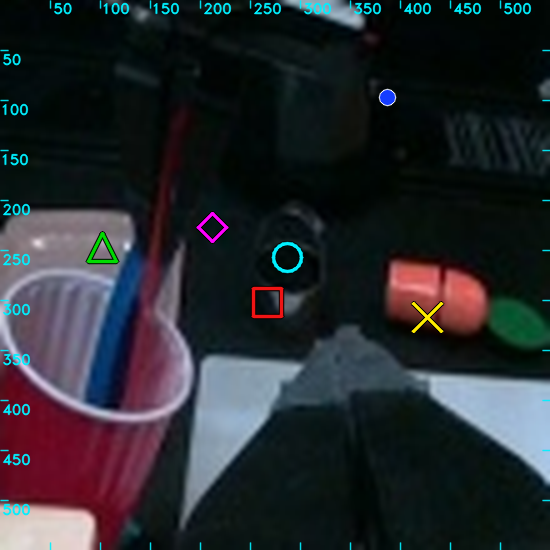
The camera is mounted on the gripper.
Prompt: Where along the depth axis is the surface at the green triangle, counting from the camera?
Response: 71.1 centimetres

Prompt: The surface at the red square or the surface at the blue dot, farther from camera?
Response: the surface at the blue dot

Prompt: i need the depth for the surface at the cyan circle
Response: 68.5 centimetres

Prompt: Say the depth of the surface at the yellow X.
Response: 64.1 centimetres

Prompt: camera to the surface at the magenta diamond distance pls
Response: 73.7 centimetres

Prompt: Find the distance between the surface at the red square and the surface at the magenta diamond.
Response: 12.6 centimetres

